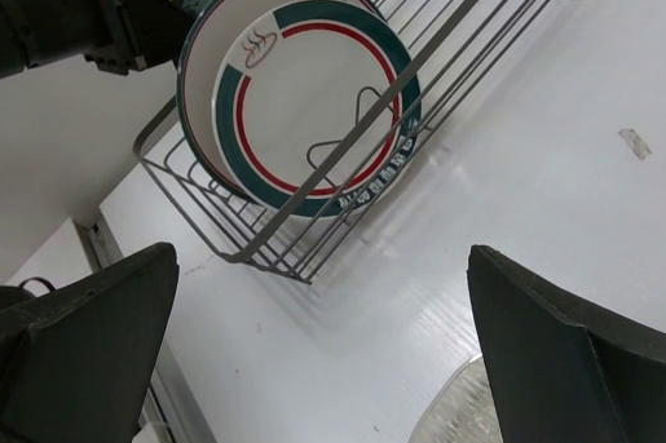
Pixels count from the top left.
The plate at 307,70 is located 28.8 centimeters from the end effector's fingertips.
